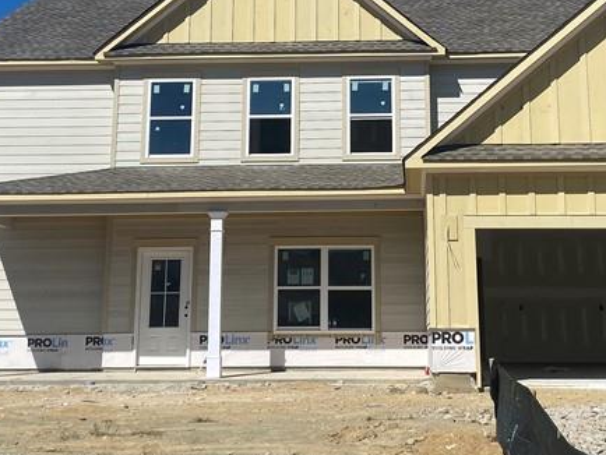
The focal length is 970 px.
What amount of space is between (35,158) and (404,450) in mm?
12335

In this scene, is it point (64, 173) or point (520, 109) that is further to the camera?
point (64, 173)

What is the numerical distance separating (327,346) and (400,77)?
5.52 metres

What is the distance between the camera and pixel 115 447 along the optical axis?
36.4ft

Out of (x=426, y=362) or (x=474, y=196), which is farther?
(x=426, y=362)

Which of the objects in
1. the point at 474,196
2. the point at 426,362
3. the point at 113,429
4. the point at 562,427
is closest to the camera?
the point at 562,427

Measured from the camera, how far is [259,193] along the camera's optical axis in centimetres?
1705

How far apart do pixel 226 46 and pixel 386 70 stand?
3.30 m

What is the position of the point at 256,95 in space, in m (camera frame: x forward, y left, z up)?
(19.57, 0.95, 2.70)

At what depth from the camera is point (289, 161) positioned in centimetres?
1935

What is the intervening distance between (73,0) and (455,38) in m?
9.73

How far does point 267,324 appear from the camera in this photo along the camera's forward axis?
62.1ft

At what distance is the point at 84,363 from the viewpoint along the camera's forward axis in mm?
19452

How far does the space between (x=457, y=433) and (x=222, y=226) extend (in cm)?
763

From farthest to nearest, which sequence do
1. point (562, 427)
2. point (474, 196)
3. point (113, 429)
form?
point (474, 196) > point (113, 429) > point (562, 427)

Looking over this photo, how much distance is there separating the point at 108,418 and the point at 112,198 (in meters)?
5.19

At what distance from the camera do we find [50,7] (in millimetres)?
23240

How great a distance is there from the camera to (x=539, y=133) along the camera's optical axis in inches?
608

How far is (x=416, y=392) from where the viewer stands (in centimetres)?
1522

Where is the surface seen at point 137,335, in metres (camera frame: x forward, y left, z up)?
(19.33, 3.20, -2.05)

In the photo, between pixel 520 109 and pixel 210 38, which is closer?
pixel 520 109

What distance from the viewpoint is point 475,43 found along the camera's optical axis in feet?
66.0

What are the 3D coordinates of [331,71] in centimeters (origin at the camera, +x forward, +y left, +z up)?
(1940, -58, 317)
